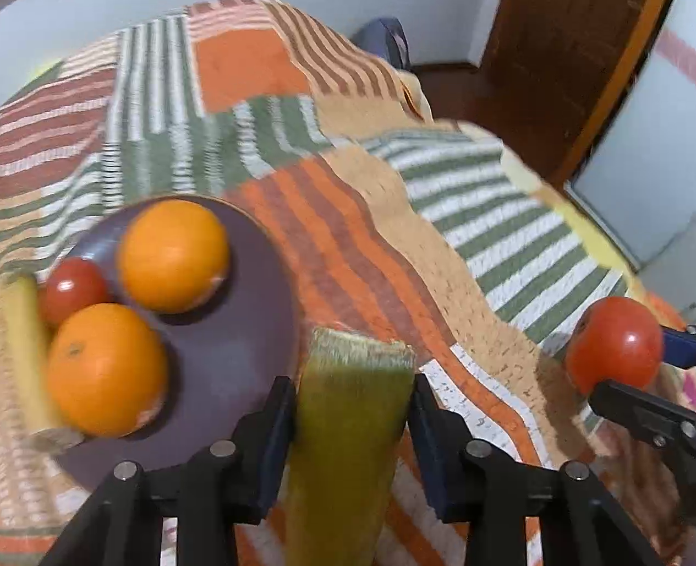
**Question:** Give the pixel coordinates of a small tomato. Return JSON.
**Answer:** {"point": [74, 290]}

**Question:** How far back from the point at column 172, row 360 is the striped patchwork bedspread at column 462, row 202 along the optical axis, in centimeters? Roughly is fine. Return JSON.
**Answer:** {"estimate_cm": 7}

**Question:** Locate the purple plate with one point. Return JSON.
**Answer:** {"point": [247, 329]}

